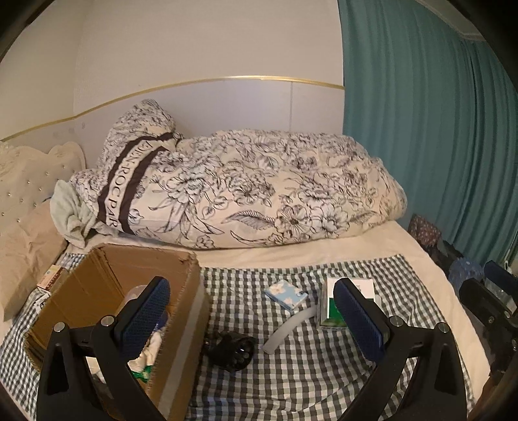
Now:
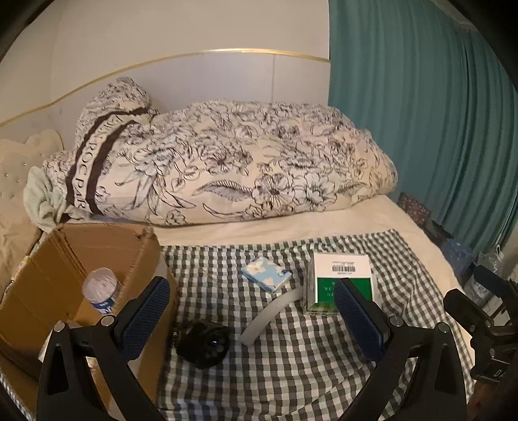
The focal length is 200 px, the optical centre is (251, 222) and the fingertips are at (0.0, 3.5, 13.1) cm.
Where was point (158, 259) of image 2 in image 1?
[200, 281]
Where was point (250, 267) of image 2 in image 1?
[272, 288]
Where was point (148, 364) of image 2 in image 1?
[187, 369]
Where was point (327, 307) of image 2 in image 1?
[336, 323]
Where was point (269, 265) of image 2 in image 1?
[289, 287]
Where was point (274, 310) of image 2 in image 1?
[292, 325]
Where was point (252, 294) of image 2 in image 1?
[274, 311]
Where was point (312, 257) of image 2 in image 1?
[326, 281]
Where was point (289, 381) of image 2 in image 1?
[303, 382]
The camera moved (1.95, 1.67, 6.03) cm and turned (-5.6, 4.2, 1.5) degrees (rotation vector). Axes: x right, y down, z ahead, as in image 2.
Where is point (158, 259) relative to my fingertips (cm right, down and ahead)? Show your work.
Same point in image 1: (200, 281)
Lens distortion: too large to triangulate
Depth ≈ 23.1 cm
Right of the camera ≈ -11.8 cm
Down from the camera ≈ 4.7 cm
From the fingertips = (right, down, depth) − fingertips = (-11.8, 4.7, 23.1) − (0.0, 3.5, 13.1) = (-11.8, 1.2, 10.0) cm
Between the fingers? no
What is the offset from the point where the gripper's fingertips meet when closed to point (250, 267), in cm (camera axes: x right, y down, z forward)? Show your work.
Same point in image 1: (272, 288)
Lens distortion: small
With the camera's turn undone = (272, 288) rotated by (5.6, -4.2, -1.5) degrees = (258, 266)
Shift in x = 258 − 250 = 8 px, too small to triangulate
Depth ≈ 35.4 cm
Right of the camera ≈ -0.1 cm
Down from the camera ≈ 8.1 cm
From the fingertips = (right, down, depth) − fingertips = (-0.1, 8.1, 35.4) − (0.0, 3.5, 13.1) = (-0.1, 4.6, 22.3) cm
Between the fingers? no
